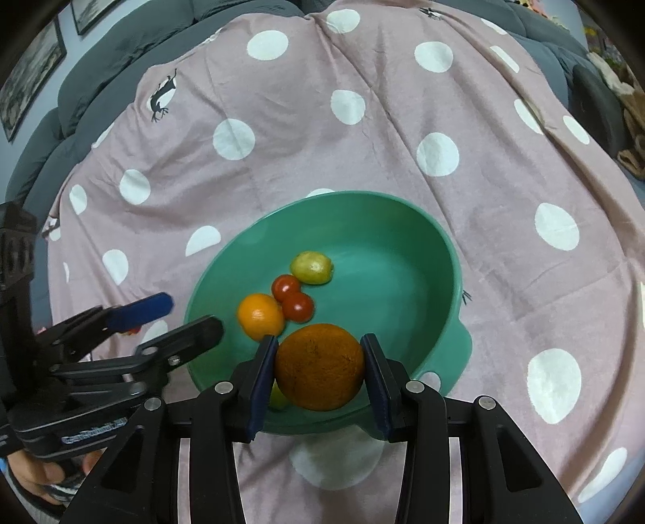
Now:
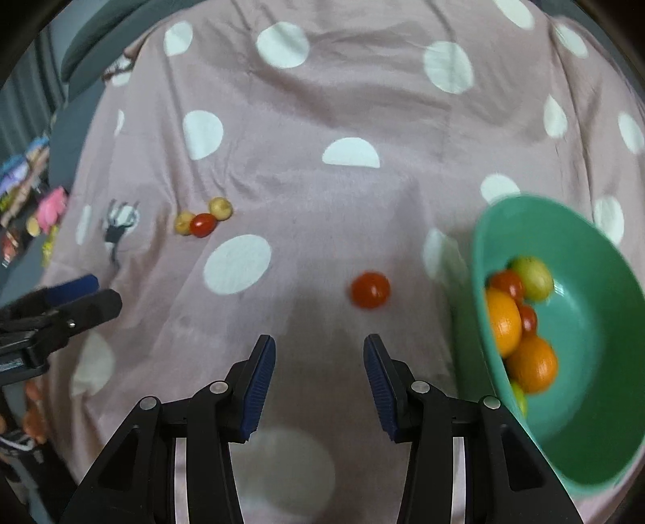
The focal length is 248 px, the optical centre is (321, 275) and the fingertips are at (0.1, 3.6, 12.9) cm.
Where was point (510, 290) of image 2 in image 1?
[282, 288]
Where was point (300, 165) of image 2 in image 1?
[174, 265]
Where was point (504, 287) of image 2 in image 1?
[278, 288]
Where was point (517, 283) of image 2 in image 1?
[290, 280]
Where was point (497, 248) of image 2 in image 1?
[275, 262]
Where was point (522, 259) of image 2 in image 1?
[299, 258]
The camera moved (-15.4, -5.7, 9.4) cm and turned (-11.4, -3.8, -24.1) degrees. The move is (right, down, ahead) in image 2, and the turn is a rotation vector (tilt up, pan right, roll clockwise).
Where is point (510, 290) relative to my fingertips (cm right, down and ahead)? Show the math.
Match in image 1: (282, 288)
Lens distortion: too large to triangulate
Estimated depth ~ 14.6 cm
Right of the camera ~ 14.1 cm
Down from the camera ~ 1.1 cm
Offset = (right, down, depth) - fingertips = (14.1, 1.1, 14.6) - (0.1, 3.6, 12.9) = (14.0, -2.5, 1.7) cm
Between the fingers? no
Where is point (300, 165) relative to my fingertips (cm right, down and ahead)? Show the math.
Match in image 1: (174, 265)
Lens distortion: too large to triangulate
Estimated depth ~ 26.1 cm
Right of the camera ~ -2.4 cm
Down from the camera ~ -12.4 cm
Offset = (right, down, depth) - fingertips = (-2.4, -12.4, 26.1) - (0.1, 3.6, 12.9) = (-2.5, -16.0, 13.2) cm
Between the fingers? no
